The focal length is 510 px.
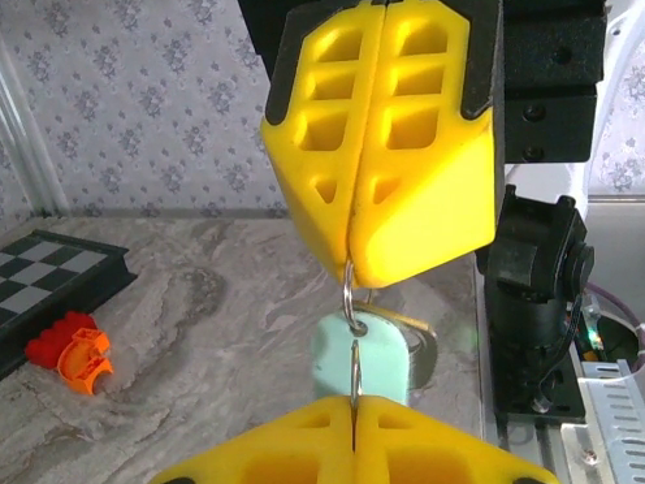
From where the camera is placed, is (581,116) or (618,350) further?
(618,350)

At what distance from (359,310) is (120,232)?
739mm

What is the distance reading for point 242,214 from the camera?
2.836 feet

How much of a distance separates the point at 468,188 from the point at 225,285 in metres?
0.542

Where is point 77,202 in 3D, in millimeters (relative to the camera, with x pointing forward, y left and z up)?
(930, 440, 71)

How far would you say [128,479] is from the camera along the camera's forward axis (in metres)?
0.403

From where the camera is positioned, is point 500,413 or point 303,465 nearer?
point 303,465

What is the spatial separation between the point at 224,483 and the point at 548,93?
5.28 inches

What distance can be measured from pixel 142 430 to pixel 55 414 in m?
0.092

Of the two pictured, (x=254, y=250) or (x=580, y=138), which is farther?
(x=254, y=250)

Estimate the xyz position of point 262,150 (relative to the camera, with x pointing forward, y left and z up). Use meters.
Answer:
(0.799, 0.094, 0.143)

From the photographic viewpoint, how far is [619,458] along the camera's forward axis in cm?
36.4

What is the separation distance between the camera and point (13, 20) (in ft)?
2.548

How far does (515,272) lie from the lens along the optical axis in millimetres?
395

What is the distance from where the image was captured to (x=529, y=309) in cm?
41.8

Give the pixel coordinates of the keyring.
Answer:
[350,303]

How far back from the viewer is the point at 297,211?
0.362 feet

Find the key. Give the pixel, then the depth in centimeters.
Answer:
[377, 367], 10.7 centimeters

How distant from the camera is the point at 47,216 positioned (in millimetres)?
920
